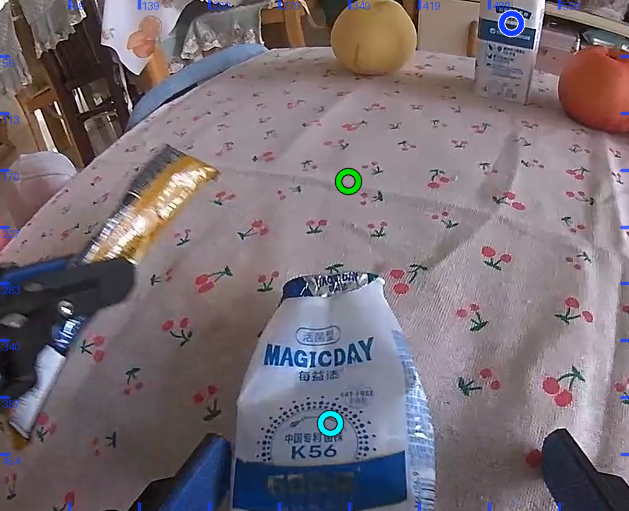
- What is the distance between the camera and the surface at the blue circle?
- 0.237 meters
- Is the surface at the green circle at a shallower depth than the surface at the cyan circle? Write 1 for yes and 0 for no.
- 0
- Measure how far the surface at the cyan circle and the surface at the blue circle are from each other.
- 0.296 meters
